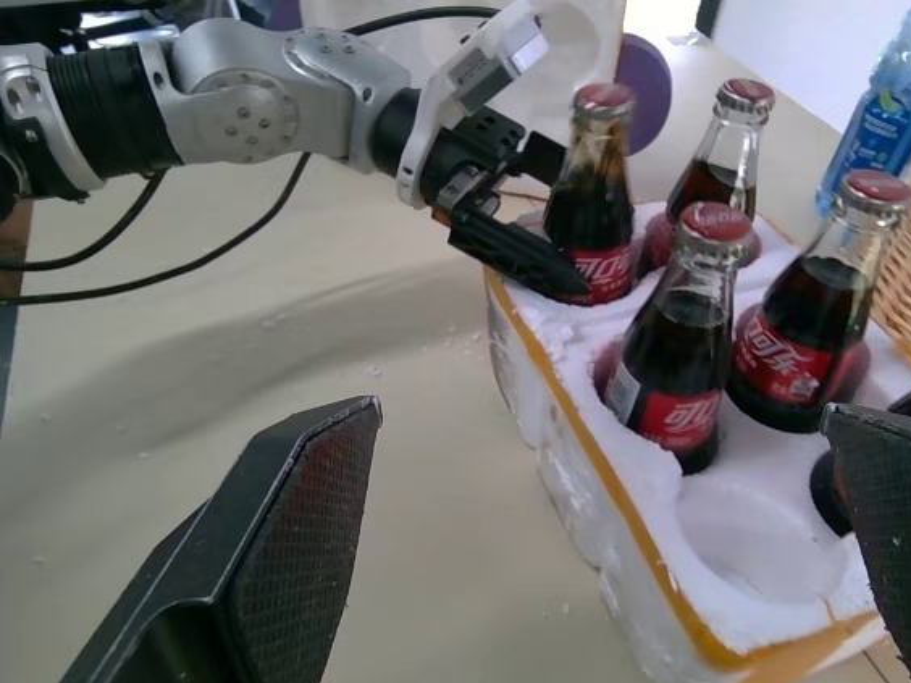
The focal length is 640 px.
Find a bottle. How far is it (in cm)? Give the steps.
Pixel: (588, 192)
Edge pixels: (587, 84), (590, 301)
Span in pixels = sqrt((590 - 587)^2 + (301 - 84)^2) = 217 px
Real span: about 10.2 cm
Depth = focal length * real span / span in pixels = 640 * 10.2 / 217 = 30.1 cm
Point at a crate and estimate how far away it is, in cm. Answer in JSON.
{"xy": [645, 486], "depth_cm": 25.6}
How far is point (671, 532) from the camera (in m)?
0.24
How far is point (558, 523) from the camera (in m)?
0.35
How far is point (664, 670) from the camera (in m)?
0.26
